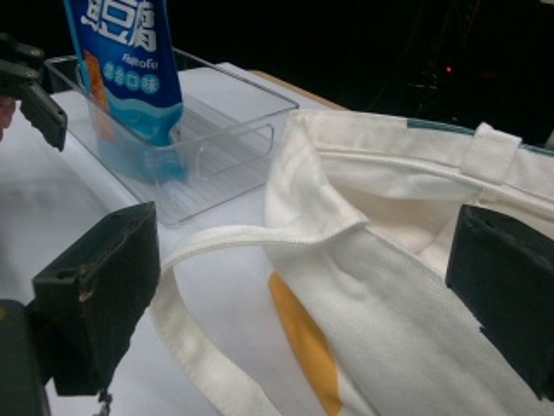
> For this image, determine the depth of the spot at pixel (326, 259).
About 175 millimetres
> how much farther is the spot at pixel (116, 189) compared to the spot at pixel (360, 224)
About 205 millimetres
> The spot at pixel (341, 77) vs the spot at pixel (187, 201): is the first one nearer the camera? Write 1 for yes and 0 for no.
0
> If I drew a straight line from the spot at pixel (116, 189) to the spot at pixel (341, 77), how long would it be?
About 1377 millimetres
